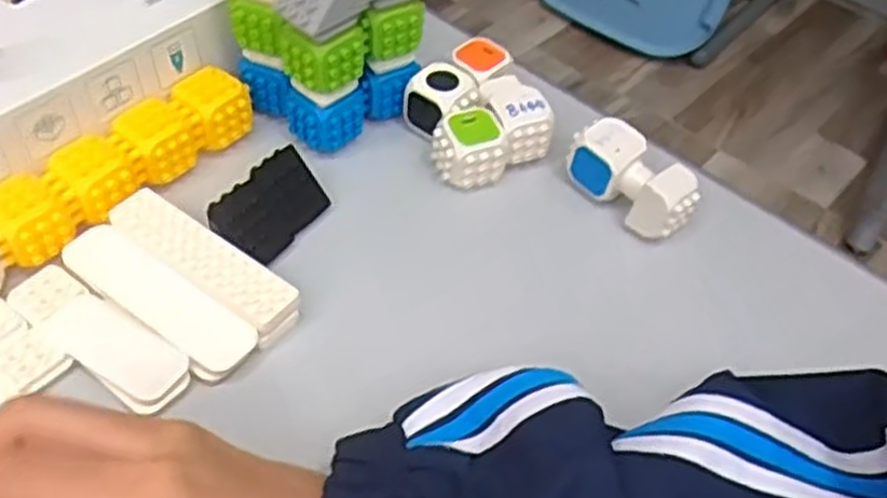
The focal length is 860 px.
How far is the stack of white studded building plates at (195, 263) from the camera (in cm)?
40.4
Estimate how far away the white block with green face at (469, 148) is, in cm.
45.3
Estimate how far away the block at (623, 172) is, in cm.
44.5
